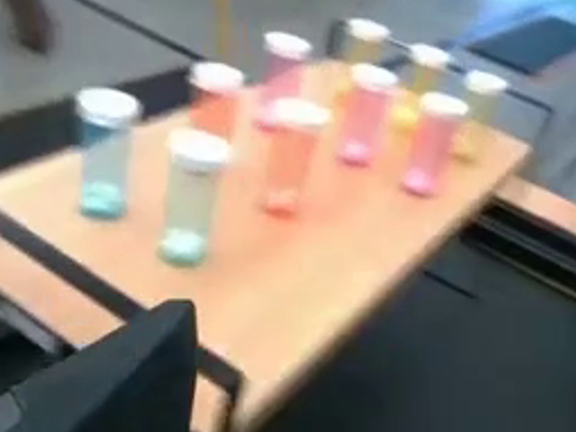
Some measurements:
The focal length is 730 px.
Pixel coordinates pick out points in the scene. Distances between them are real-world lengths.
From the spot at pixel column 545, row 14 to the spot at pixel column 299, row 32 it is 2127 millimeters.
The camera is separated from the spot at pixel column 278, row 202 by 416 millimeters.
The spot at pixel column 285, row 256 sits 386 millimeters from the camera.
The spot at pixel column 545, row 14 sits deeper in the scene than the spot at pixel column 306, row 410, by 4338 millimeters.
